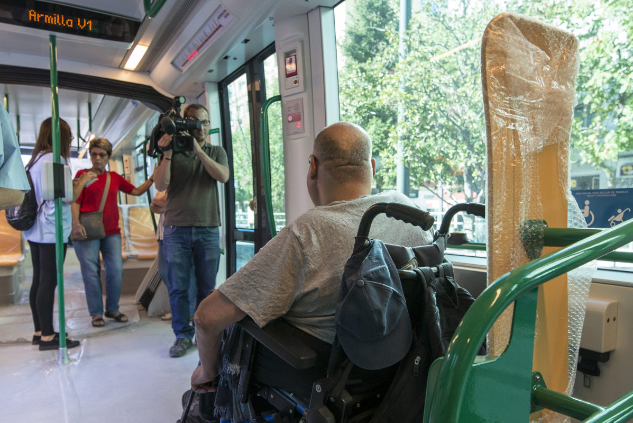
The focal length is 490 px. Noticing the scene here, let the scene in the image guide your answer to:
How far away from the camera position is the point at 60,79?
4195 millimetres

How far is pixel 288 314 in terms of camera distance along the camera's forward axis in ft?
4.18

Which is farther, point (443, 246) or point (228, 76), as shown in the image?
point (228, 76)

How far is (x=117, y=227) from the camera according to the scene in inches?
162

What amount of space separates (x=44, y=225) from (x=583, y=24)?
329 centimetres

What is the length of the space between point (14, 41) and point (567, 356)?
429 cm

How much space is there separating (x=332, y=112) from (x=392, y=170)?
490 millimetres

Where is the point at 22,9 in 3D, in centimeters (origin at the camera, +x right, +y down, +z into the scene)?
(-196, -133, 335)

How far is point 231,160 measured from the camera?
183 inches

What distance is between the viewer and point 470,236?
7.16 feet

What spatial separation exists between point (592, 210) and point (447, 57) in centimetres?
104

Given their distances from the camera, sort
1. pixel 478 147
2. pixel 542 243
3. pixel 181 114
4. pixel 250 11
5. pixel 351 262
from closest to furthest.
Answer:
1. pixel 351 262
2. pixel 542 243
3. pixel 478 147
4. pixel 250 11
5. pixel 181 114

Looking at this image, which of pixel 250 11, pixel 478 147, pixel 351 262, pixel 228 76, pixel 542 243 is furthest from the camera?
pixel 228 76

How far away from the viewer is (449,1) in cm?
233

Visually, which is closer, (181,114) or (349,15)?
(349,15)

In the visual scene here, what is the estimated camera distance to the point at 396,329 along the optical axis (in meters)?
0.96

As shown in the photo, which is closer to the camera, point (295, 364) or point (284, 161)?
point (295, 364)

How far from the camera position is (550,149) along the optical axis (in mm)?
1320

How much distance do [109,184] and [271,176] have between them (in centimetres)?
137

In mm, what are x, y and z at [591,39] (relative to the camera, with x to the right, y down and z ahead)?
(924, -573, 1705)

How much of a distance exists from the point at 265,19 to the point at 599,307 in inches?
91.6

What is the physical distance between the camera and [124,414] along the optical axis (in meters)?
2.31

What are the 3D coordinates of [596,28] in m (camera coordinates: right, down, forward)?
(0.94, -0.61, 1.70)
